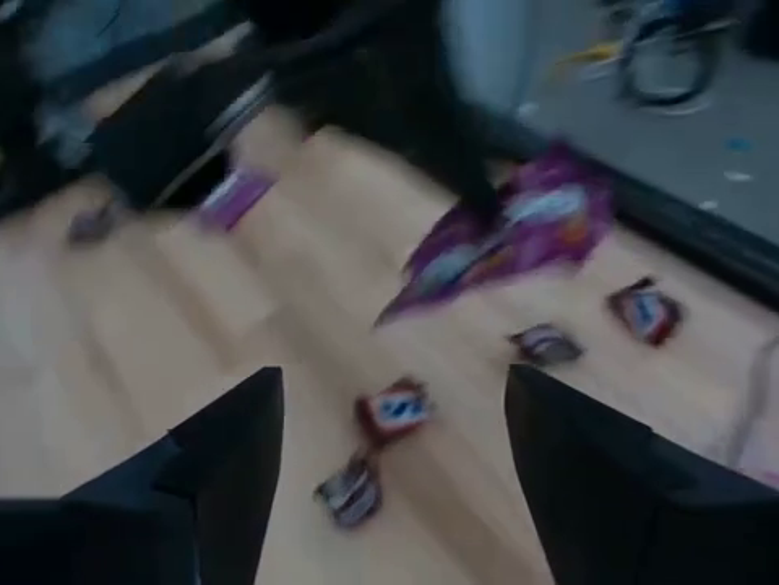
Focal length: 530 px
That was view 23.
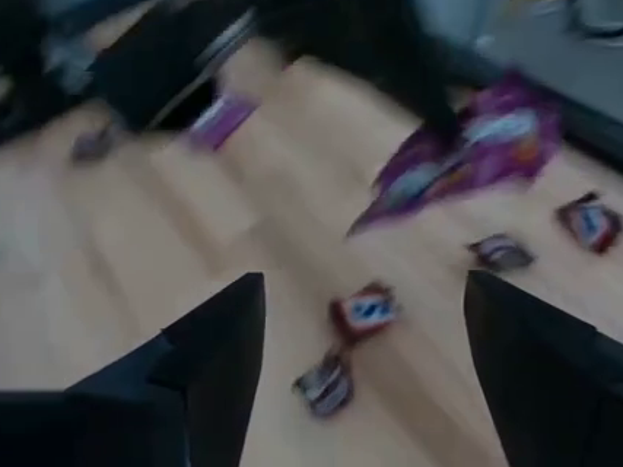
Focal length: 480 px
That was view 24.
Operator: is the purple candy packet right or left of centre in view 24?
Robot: Right.
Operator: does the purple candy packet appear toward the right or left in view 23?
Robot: Right.
